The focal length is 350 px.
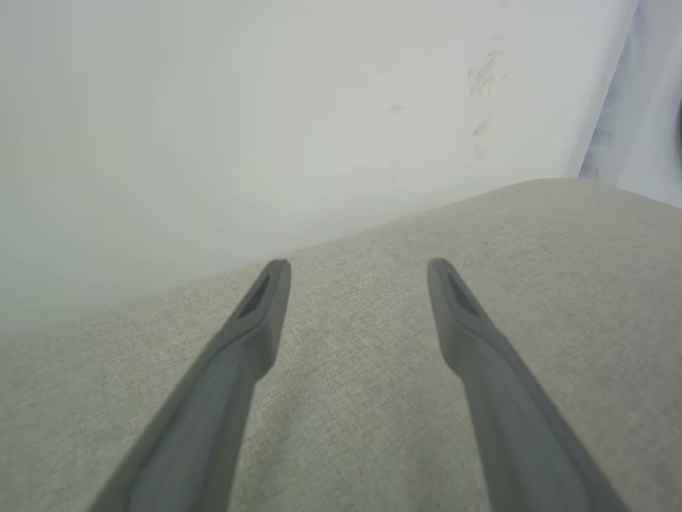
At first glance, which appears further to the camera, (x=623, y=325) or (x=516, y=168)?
(x=516, y=168)

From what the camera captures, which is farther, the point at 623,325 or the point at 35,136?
the point at 35,136

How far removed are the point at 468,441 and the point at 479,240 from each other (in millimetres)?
186

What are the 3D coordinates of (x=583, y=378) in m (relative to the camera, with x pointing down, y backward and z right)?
(0.060, -0.160, 0.118)

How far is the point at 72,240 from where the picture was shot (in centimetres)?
36.1

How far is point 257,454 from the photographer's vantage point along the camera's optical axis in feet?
0.460

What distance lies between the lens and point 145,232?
0.395m

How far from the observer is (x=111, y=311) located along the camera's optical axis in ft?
0.812

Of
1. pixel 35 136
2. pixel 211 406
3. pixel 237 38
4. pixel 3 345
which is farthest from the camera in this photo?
pixel 237 38

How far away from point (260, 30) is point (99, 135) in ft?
0.623

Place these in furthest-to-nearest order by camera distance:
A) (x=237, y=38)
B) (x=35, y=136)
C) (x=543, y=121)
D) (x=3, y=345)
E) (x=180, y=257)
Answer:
(x=543, y=121) > (x=180, y=257) > (x=237, y=38) > (x=35, y=136) > (x=3, y=345)

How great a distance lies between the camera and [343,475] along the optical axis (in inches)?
5.16

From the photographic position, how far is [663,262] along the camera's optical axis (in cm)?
24.8

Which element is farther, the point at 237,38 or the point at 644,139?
the point at 644,139

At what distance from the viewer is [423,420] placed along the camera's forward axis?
148mm

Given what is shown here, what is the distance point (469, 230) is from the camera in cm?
30.6

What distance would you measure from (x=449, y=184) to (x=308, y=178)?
0.967ft

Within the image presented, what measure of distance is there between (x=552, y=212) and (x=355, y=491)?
323 millimetres

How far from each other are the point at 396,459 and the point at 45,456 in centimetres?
14.1

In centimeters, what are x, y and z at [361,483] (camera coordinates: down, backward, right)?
(8.3, -12.8, 0.7)

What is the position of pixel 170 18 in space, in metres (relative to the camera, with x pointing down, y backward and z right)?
(-0.220, -0.321, -0.158)

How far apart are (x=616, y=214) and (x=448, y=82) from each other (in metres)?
0.325

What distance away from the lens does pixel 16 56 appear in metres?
0.280
